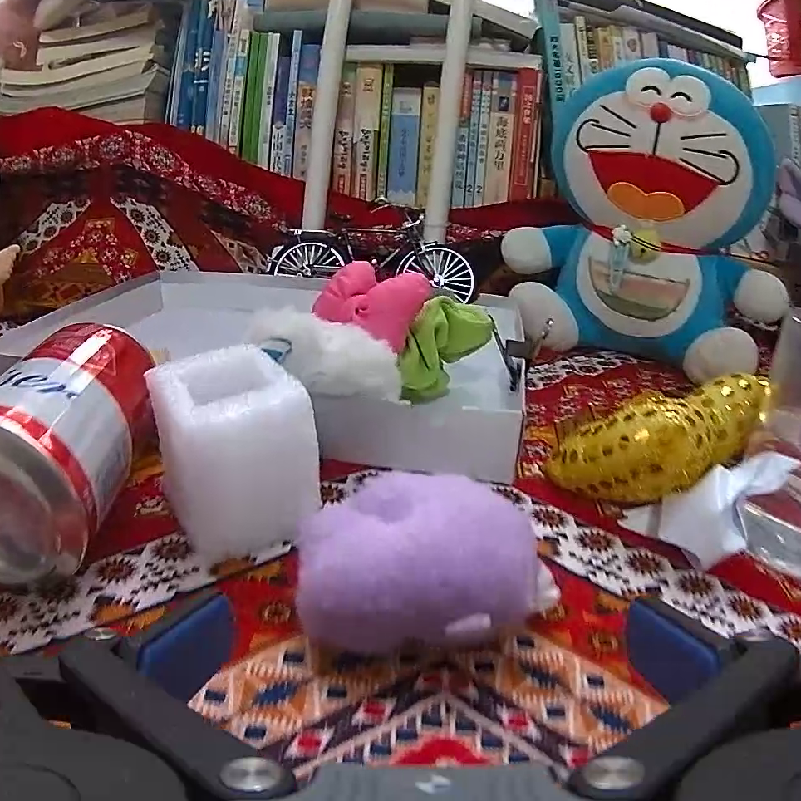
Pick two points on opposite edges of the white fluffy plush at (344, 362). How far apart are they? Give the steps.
Physical size ≈ 7.1 cm
Edges: (246, 336), (400, 378)
Size in pixels = √((400 − 246)² + (378 − 336)²) = 160 px
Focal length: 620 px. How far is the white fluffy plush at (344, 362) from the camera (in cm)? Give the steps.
Depth = focal length × physical size ÷ size in pixels = 620 × 7.1 ÷ 160 = 27.5 cm
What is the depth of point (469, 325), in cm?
31.7
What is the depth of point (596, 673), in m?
0.178
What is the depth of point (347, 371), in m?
0.253
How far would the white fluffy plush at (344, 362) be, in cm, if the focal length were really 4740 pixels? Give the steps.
Depth = focal length × physical size ÷ size in pixels = 4740 × 7.1 ÷ 160 = 210.3 cm
